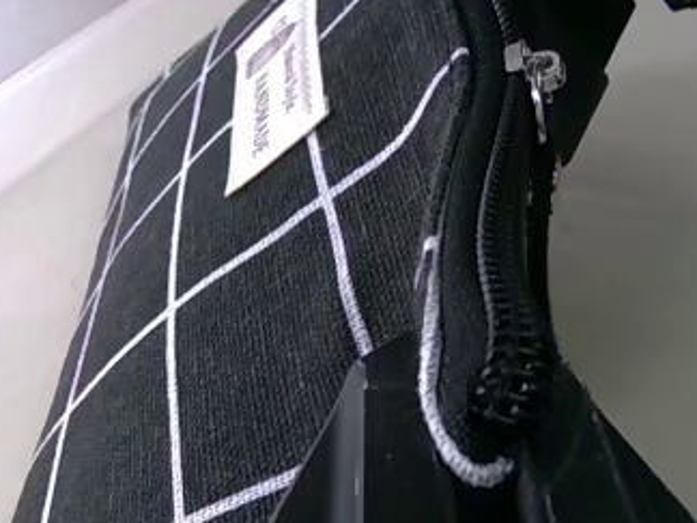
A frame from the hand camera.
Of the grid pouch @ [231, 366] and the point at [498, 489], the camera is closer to the point at [498, 489].
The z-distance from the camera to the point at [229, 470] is 11.2 cm.
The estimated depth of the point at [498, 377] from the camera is 7.3 cm.
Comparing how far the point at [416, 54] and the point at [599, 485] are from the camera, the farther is the point at [416, 54].
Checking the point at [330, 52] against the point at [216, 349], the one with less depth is the point at [216, 349].
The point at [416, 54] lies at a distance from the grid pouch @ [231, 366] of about 5.7 cm.
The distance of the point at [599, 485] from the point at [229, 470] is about 6.0 cm.
